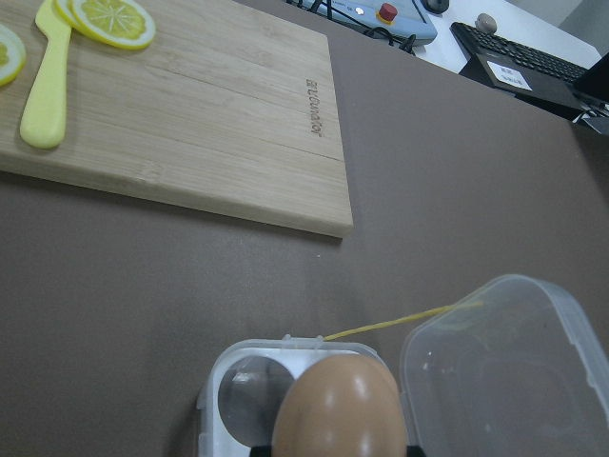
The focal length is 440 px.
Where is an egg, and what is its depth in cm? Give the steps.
Pixel: (341, 409)
Endpoints: (281, 405), (400, 405)
Size in pixels = 400 - 281 = 119 px
Physical size ~ 4.2 cm
Depth = focal length * physical size / size in pixels = 440 * 4.2 / 119 = 15.5 cm
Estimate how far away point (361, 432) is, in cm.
13.9
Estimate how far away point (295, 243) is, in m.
0.311
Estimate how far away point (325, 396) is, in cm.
14.8
